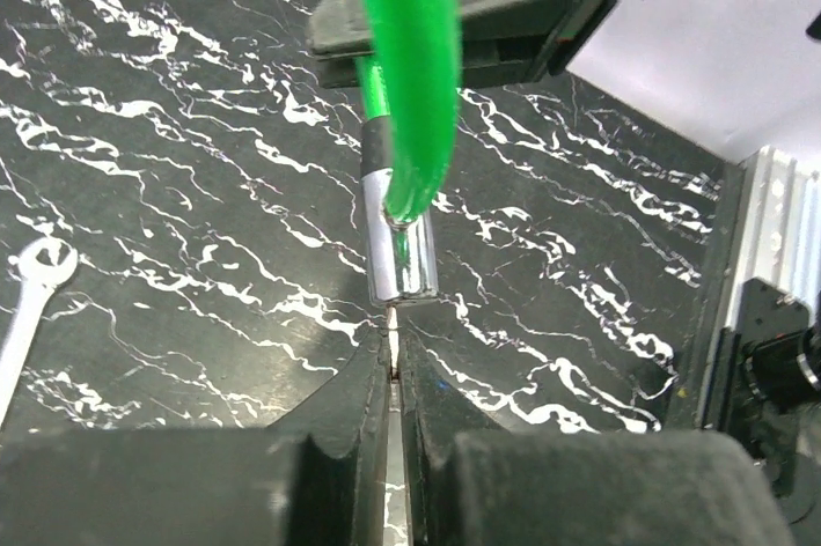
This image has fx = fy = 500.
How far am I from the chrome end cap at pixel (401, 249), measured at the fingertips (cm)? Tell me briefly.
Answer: 2.9 cm.
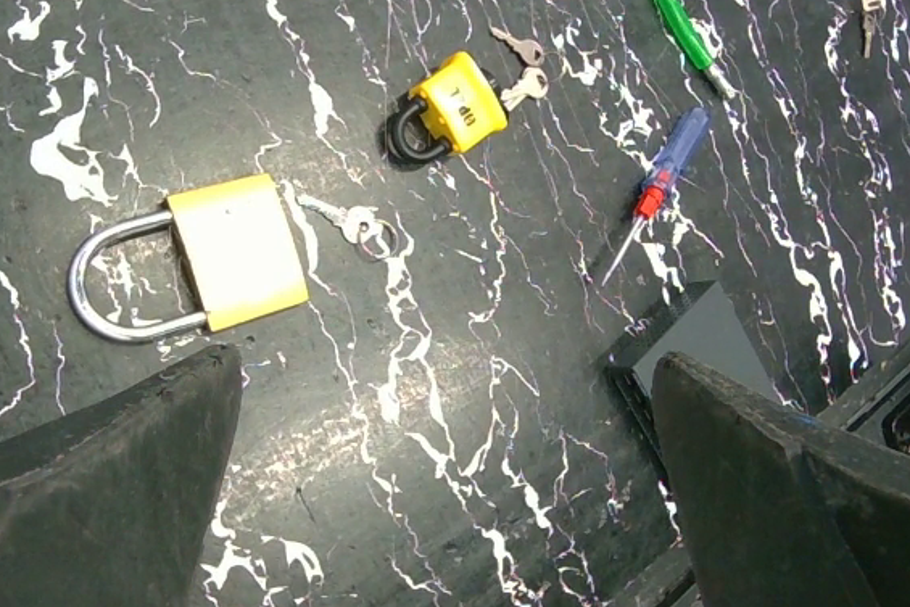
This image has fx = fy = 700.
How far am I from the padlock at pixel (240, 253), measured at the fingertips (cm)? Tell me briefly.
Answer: 20.6 cm.
